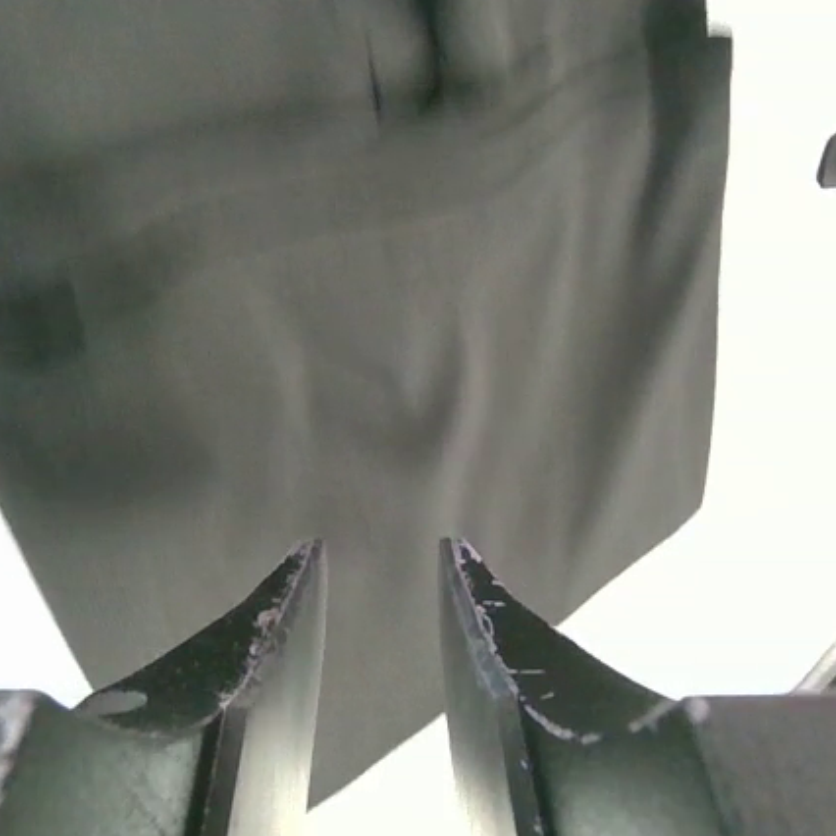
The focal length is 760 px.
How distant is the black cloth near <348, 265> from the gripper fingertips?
The black cloth near <348, 265> is 3.3 inches away.
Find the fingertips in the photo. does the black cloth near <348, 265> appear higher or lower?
In the photo, the black cloth near <348, 265> appears higher than the fingertips.
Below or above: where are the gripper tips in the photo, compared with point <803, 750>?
In the photo, the gripper tips are above point <803, 750>.
